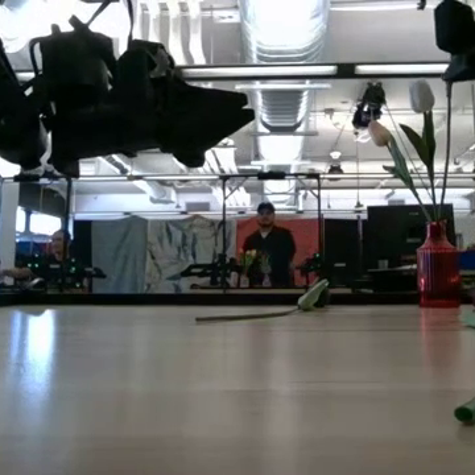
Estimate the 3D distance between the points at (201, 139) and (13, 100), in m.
0.184
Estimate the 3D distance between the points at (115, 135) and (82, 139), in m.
0.037
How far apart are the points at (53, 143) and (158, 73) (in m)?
0.133
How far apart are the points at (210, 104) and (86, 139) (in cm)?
13.7
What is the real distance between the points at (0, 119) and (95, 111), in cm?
8.6
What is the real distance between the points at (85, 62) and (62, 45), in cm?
2.8
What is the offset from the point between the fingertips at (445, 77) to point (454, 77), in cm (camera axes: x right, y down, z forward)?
0.4, 0.8, -2.2
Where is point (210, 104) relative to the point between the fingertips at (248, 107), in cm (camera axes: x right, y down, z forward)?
-3.6, 0.5, -2.6
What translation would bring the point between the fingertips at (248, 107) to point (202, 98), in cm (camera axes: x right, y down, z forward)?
-4.4, -0.2, -2.5
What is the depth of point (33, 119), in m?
0.426
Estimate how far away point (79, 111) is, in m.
0.444
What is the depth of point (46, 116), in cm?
49.1
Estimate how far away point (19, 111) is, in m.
0.418
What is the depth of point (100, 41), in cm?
47.0
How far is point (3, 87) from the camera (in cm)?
42.1
